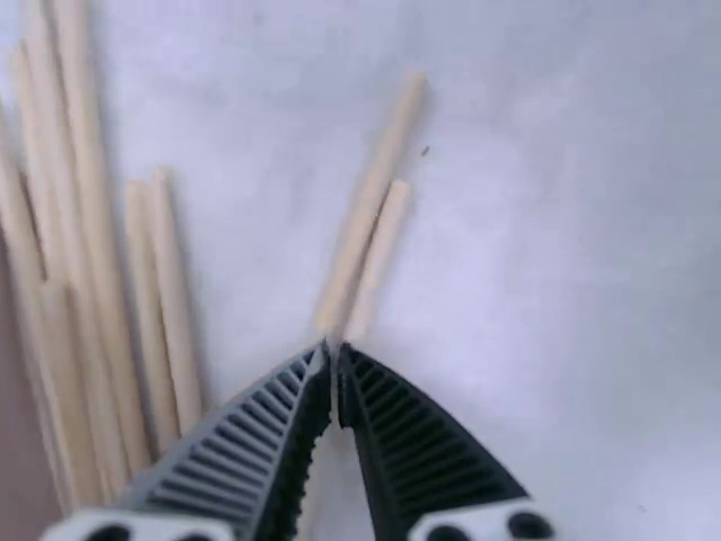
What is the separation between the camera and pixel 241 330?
0.438ft

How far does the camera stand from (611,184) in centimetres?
11.5

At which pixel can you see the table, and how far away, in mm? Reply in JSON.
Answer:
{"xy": [563, 169], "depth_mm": 115}

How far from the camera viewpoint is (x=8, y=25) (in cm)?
11.0

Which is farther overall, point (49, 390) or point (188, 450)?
point (49, 390)

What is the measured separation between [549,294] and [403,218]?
0.134 feet

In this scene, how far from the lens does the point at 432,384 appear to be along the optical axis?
0.136 metres

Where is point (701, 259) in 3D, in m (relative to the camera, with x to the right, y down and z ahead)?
(0.080, -0.003, 0.120)

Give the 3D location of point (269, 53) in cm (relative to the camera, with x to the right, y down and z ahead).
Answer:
(-2.0, -4.7, 11.0)

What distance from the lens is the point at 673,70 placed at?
10.7cm

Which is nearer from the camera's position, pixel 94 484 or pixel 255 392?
pixel 255 392

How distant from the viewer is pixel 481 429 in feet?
0.457

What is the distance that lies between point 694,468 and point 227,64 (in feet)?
0.520

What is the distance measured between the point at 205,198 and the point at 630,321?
4.26 inches

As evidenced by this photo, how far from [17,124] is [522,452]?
0.151 metres

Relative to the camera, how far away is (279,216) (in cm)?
12.3

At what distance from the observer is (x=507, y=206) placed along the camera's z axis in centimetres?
11.9
